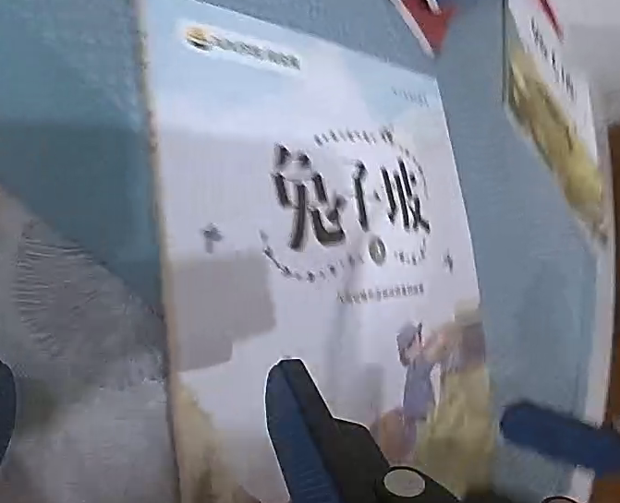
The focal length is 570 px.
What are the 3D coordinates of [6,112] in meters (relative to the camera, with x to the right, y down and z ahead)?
(-0.080, -0.038, 0.134)

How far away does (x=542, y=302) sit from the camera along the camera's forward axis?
35.2cm

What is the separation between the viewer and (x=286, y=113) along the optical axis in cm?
21.1

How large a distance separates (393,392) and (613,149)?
71.3 centimetres

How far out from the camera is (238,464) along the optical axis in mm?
168

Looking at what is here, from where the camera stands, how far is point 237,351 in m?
0.175

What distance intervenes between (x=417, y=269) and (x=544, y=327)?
0.494 ft

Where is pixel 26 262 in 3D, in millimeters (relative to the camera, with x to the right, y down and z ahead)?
(-72, 3, 132)

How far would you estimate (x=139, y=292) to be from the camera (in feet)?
0.507

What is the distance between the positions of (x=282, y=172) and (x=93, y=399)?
10.4 cm

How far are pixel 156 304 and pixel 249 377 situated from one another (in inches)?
1.57

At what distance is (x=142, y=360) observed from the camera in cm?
15.1

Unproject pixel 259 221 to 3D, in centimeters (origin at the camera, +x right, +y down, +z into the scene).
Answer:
(-1.7, -1.0, 19.0)

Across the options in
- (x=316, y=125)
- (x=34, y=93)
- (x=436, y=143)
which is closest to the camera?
(x=34, y=93)

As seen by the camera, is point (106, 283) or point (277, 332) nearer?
point (106, 283)

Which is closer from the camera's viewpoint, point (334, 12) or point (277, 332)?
point (277, 332)

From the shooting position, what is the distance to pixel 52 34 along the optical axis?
0.148 metres

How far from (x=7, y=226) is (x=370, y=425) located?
0.150 m

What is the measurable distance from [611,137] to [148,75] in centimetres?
80.9

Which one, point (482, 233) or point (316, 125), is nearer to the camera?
point (316, 125)

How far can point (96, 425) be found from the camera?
0.454 feet

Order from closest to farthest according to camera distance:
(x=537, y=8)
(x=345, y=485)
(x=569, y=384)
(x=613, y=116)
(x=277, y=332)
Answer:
(x=345, y=485) < (x=277, y=332) < (x=569, y=384) < (x=537, y=8) < (x=613, y=116)

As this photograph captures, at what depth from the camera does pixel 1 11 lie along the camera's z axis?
5.40 inches
